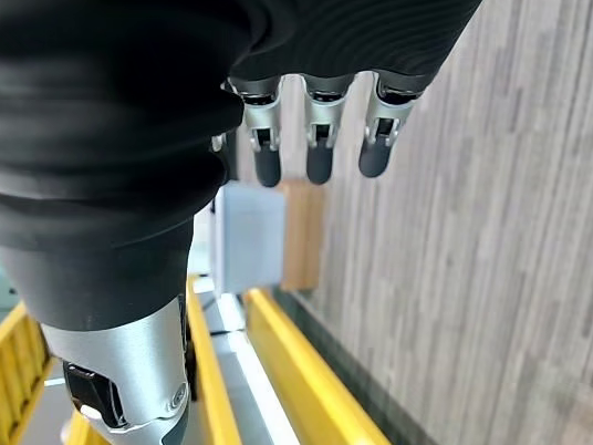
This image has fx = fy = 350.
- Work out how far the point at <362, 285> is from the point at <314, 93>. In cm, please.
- That's roughly 98.6 centimetres.
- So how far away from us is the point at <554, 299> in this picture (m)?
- I'd estimate 0.562 metres.
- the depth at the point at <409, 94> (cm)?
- It's roughly 12.4 centimetres from the lens.
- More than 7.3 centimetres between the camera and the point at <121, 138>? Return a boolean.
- false
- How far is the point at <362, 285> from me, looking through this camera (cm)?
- Estimated at 107.4 centimetres.
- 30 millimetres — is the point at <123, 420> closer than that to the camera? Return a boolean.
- false
